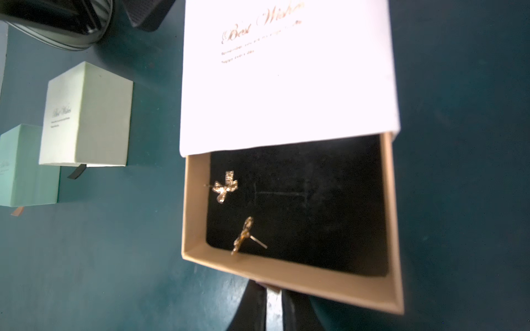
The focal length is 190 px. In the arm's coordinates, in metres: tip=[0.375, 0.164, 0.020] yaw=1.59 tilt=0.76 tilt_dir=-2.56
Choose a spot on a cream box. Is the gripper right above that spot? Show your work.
Cream box: pixel (86, 114)
Spot straight below the gripper: (275, 270)
Offset right in the image ≈ -0.160 m
Offset up in the image ≈ 0.097 m
Image right, in the arm's axes = (cos(yaw), sin(yaw)) = (cos(1.59), sin(1.59)) = (-0.019, 1.000)
Image up, in the arm's axes = (-sin(yaw), cos(yaw)) = (-1.000, -0.019)
Move = offset right × image right + offset up × image up = -0.160 × (-0.019, 1.000) + 0.097 × (-1.000, -0.019) = (-0.094, -0.162) m
Goal = tip + move = (0.375, 0.164) + (-0.094, -0.162) = (0.281, 0.002) m
Distance to move = √((-0.094)² + (-0.162)²) = 0.187 m
Lined up (within 0.02 m)? 0.187 ≥ 0.02, so no
